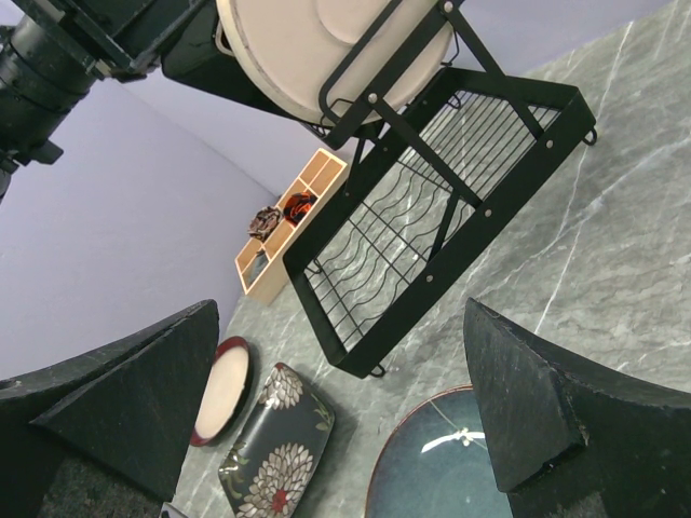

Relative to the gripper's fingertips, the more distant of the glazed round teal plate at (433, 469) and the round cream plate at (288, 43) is the glazed round teal plate.
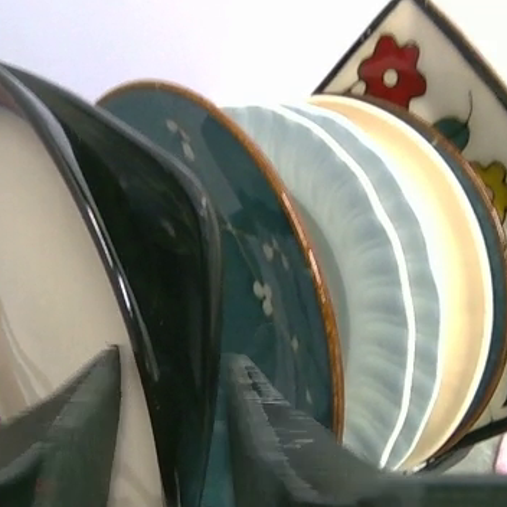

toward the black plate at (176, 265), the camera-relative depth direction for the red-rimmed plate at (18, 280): closer
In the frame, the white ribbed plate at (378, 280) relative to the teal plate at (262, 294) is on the right.
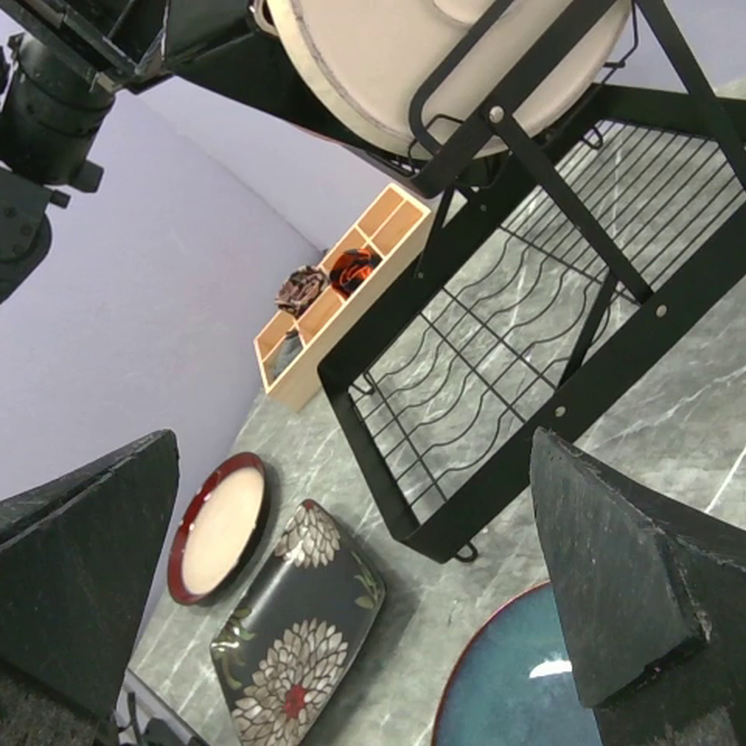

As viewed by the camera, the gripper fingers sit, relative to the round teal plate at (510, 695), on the left.
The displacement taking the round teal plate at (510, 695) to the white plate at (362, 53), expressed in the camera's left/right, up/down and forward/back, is 9 cm to the left, 36 cm up and 9 cm back.
